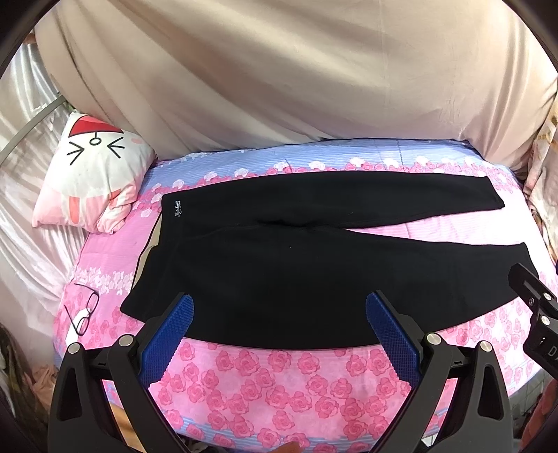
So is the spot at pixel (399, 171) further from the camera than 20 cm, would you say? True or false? True
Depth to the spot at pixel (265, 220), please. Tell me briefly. The distance between the lens and the spot at pixel (265, 220) is 39.2 cm.
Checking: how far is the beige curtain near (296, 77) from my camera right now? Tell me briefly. In camera coordinates, the beige curtain near (296, 77) has a depth of 32.7 cm.
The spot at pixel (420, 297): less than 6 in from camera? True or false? False
